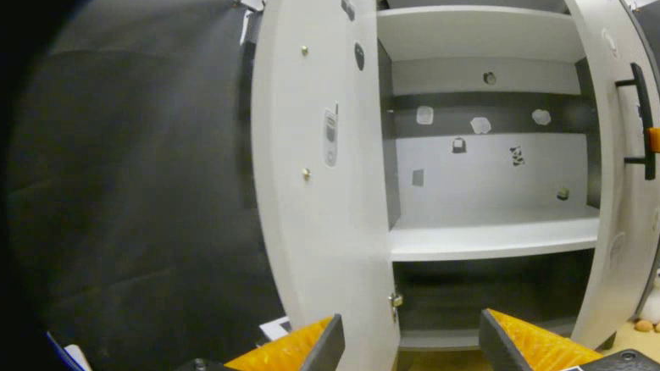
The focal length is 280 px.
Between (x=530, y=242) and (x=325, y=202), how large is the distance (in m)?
0.317

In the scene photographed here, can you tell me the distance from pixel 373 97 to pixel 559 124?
49.8 cm

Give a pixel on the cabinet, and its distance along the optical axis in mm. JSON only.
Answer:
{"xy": [489, 144], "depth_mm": 538}

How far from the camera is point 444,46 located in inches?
19.02

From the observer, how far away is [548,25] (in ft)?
0.961

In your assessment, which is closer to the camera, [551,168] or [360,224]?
[360,224]

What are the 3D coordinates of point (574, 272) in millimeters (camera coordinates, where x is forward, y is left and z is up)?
(408, -556, -235)

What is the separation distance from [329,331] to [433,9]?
1.650ft

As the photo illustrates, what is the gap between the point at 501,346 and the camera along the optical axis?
8.1 cm

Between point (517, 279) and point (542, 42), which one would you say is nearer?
point (542, 42)

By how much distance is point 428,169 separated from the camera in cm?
60.2

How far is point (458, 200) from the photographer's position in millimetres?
584

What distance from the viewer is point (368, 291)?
0.868ft

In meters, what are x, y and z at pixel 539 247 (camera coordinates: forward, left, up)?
(0.282, -0.283, -0.098)

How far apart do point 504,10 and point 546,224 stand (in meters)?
0.453

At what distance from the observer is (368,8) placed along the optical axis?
30.9 centimetres

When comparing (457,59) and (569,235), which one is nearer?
(569,235)

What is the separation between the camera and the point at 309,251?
0.166m
